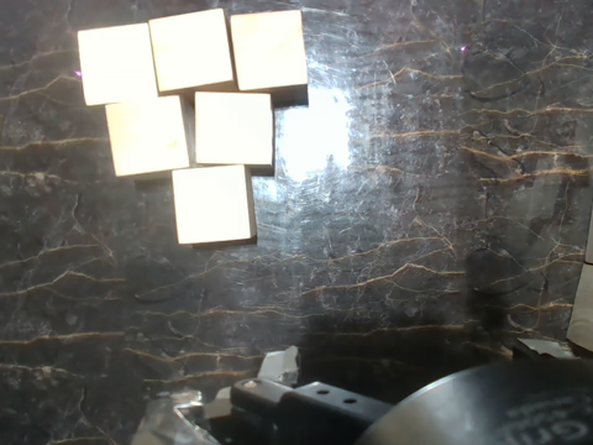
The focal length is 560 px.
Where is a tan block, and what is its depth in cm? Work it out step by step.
Pixel: (189, 36)
Opposite edges: (155, 59), (229, 48)
Size in pixels = √((229 − 155)² + (59 − 48)²) = 75 px
Physical size ≈ 5.0 cm
Distance from the camera = focal length × physical size / size in pixels = 560 × 5.0 / 75 = 37.3 cm
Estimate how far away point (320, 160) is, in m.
0.422
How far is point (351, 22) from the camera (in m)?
0.419
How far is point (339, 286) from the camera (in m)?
0.425
